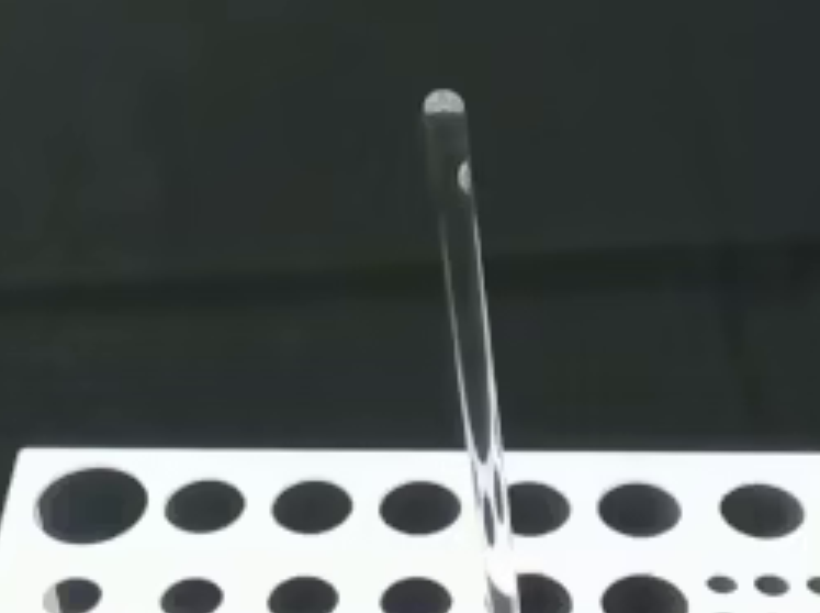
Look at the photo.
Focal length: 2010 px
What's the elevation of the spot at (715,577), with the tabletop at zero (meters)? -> 0.087 m
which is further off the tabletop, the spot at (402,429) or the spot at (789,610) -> The spot at (789,610)
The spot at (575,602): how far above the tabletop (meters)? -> 0.088 m
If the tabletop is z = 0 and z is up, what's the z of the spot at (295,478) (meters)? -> 0.087 m
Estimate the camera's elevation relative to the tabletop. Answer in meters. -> 0.470 m
